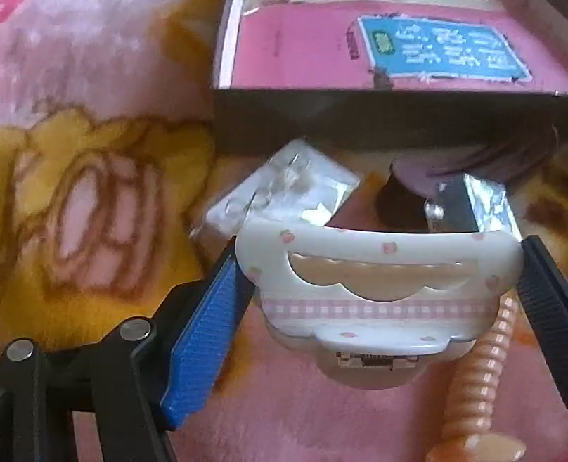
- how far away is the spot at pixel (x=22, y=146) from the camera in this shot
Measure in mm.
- Around 209 mm
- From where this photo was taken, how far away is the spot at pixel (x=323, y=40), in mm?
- Around 286 mm
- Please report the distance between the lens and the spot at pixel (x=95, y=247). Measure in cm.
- Around 17.8 cm
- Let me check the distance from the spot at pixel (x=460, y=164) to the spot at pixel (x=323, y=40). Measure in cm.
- Around 14.5 cm
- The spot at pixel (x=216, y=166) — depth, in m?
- Around 0.215 m
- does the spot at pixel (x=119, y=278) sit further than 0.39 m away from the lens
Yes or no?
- No
